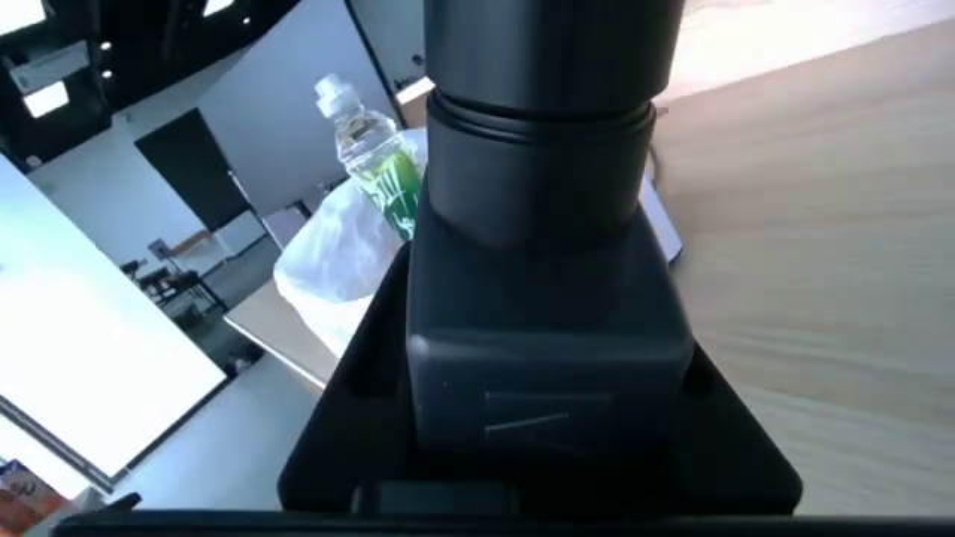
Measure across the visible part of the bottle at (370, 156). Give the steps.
Actual size ≈ 6.4 cm
Edge pixels: (346, 168), (401, 141)
Size in pixels = √((401 − 346)² + (168 − 141)²) = 61 px
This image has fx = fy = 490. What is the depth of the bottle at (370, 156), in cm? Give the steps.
Distance = focal length × actual size ÷ size in pixels = 490 × 6.4 ÷ 61 = 51.4 cm
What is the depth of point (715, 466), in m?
0.070
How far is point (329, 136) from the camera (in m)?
1.007
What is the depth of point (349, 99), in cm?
50.0
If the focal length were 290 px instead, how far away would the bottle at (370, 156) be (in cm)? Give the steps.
Distance = focal length × actual size ÷ size in pixels = 290 × 6.4 ÷ 61 = 30.4 cm
